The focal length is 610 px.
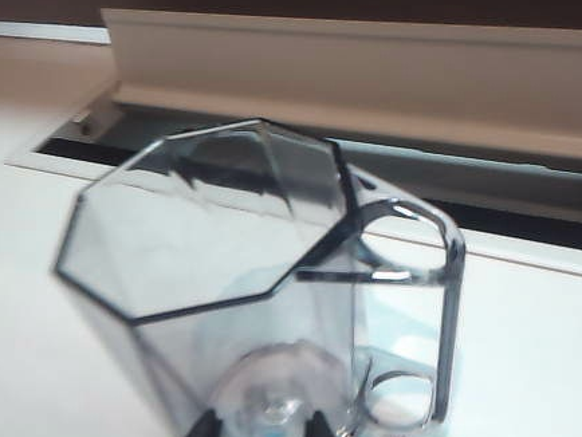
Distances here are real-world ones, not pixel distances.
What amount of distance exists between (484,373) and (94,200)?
5.84 inches

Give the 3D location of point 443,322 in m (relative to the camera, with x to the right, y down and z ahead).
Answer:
(0.061, 0.042, 0.243)

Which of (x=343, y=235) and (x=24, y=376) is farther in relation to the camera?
(x=24, y=376)

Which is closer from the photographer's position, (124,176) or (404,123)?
(124,176)

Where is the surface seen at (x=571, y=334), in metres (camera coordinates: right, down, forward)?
(0.106, 0.044, 0.227)

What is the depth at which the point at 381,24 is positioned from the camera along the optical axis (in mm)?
334

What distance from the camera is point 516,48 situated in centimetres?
30.6

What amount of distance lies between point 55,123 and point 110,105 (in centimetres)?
3.9

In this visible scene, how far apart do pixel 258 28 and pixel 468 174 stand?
159mm

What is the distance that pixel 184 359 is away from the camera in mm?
150

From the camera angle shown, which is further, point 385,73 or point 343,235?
point 385,73

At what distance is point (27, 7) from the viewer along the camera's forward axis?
1.684 feet

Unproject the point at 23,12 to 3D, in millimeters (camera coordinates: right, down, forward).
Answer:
(-224, -173, 521)

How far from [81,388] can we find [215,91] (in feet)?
0.745

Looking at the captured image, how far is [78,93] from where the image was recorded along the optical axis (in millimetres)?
460

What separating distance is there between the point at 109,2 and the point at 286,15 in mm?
152

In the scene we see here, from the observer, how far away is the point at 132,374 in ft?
0.831

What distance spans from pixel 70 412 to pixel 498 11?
11.39 inches

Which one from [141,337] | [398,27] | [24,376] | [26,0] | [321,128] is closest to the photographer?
[141,337]

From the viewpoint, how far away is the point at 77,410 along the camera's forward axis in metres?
0.247

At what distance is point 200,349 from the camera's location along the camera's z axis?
148 millimetres

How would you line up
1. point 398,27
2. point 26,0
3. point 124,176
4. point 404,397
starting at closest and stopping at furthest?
point 124,176, point 404,397, point 398,27, point 26,0

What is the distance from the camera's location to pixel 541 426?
204 mm
